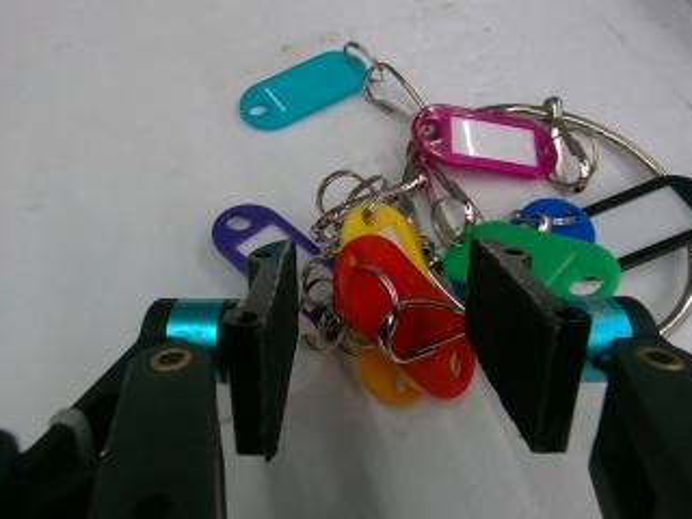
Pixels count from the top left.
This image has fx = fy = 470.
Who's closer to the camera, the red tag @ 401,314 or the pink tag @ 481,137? the red tag
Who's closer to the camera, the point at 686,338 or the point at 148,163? the point at 686,338
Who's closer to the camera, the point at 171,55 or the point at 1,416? the point at 1,416
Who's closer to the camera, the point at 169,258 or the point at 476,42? the point at 169,258
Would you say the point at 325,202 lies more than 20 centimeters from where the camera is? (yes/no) no
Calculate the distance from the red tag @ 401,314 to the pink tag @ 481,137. 7.4 centimeters
